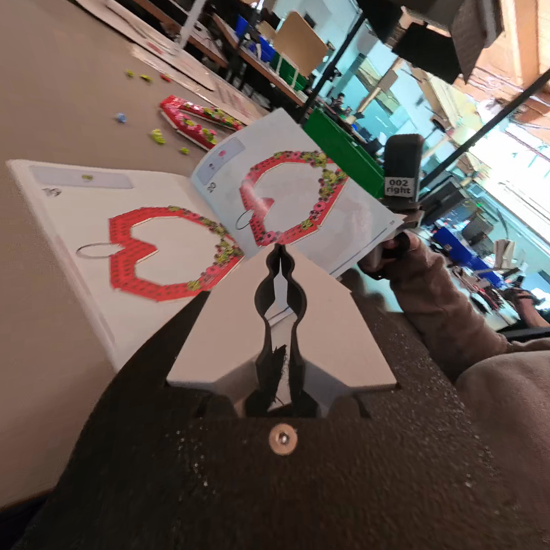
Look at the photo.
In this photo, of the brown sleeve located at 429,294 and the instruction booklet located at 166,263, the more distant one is the brown sleeve.
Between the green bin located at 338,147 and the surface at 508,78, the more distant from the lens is the surface at 508,78.
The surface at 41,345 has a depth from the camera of 108 mm.
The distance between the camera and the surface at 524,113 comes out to 4414 mm.
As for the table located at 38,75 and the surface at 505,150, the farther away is the surface at 505,150.
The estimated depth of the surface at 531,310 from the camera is 1452 mm.
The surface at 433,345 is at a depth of 350 mm.
